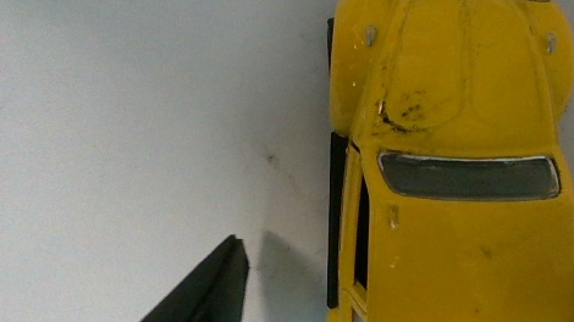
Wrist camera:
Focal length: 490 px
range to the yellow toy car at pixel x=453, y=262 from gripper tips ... 1.0 in.
